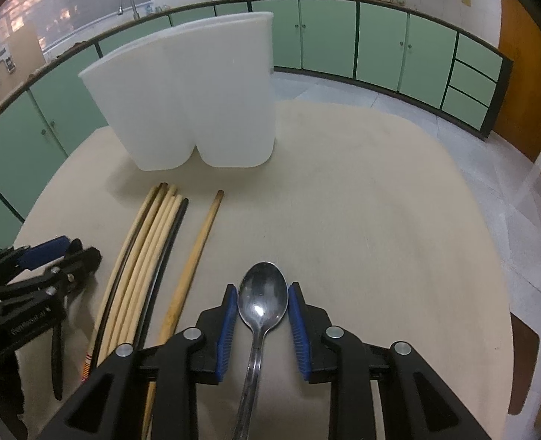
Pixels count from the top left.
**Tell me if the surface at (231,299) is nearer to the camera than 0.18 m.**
Yes

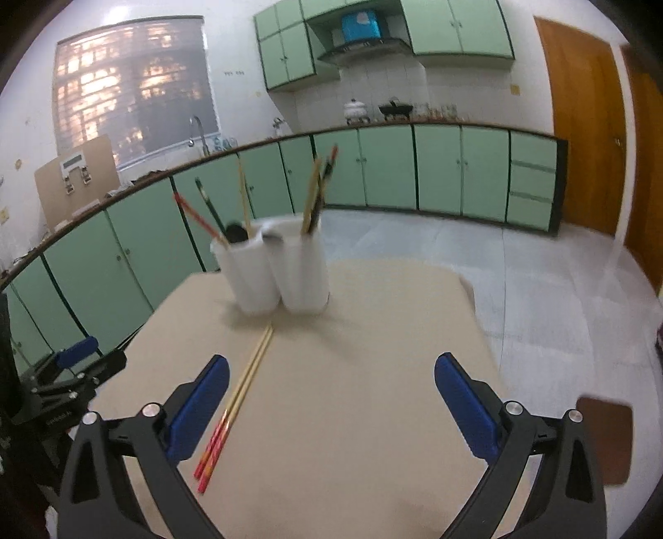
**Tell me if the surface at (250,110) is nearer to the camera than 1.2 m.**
No

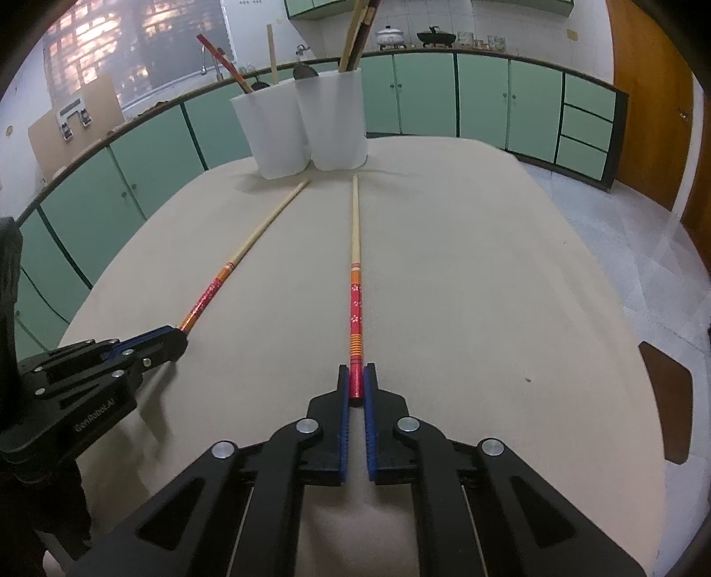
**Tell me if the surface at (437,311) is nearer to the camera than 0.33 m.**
Yes

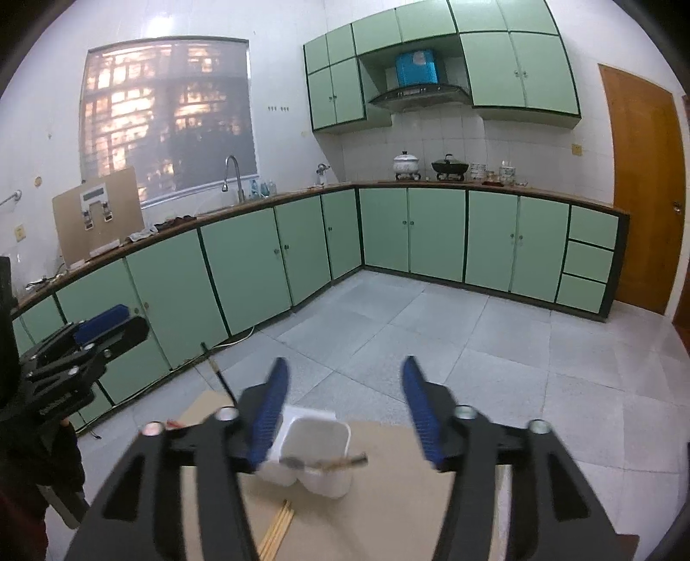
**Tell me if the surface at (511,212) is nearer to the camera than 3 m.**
Yes

